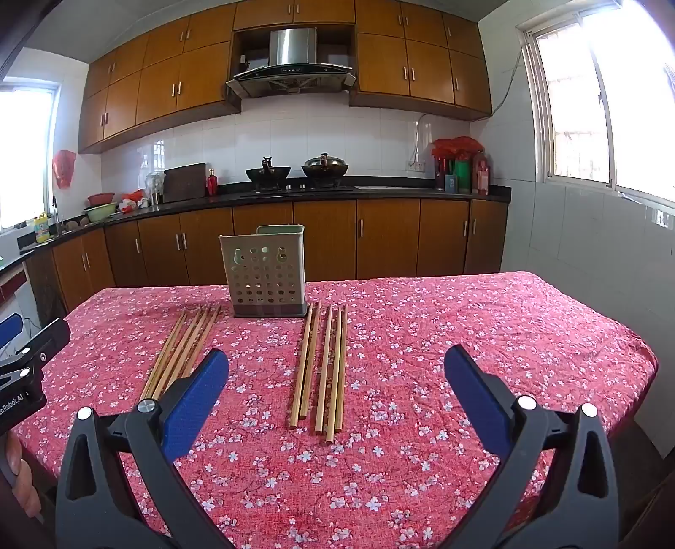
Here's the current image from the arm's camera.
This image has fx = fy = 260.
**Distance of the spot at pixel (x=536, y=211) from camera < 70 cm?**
No

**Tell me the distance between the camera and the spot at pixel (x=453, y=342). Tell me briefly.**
Approximately 34 cm.

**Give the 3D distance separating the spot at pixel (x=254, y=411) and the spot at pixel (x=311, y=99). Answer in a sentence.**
I'd say 214 cm.

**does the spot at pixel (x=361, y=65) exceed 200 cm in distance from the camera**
No

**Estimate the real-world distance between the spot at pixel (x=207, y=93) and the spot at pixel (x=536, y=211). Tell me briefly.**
approx 234 cm

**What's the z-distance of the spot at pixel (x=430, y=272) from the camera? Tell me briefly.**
170 cm.

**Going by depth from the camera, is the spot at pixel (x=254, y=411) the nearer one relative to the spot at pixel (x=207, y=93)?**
Yes

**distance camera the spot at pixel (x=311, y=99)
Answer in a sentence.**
I'd estimate 173 cm.

